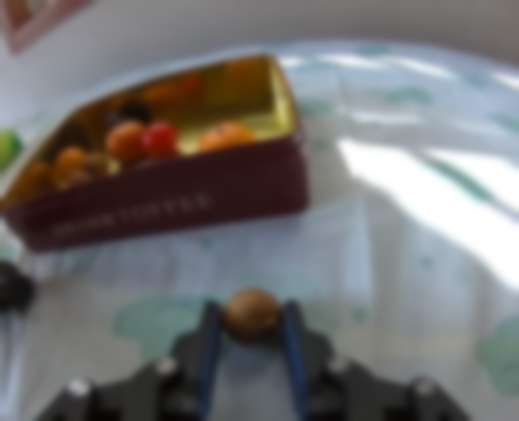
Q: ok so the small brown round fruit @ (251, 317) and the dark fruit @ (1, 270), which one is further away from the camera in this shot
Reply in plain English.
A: Of the small brown round fruit @ (251, 317) and the dark fruit @ (1, 270), the one with the larger depth is the dark fruit.
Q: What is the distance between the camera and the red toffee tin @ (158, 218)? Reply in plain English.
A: The depth of the red toffee tin @ (158, 218) is 6.6 inches.
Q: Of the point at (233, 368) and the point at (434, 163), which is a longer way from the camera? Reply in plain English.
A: Of the two, the point at (233, 368) and the point at (434, 163), the farther is the point at (434, 163).
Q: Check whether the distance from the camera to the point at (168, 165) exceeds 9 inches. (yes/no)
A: No
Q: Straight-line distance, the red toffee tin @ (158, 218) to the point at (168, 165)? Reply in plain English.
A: The segment joining the red toffee tin @ (158, 218) and the point at (168, 165) has a length of 1.6 inches.
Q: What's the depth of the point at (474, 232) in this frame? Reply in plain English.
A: The z-distance from the camera to the point at (474, 232) is 5.4 inches.
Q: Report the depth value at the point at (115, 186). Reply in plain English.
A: Judging by eye, the point at (115, 186) is 5.8 inches from the camera.
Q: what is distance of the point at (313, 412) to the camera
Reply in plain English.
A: The depth at the point at (313, 412) is 2.3 inches.
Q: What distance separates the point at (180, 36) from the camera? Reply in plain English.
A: The distance between the lens and the point at (180, 36) is 22.6 inches.
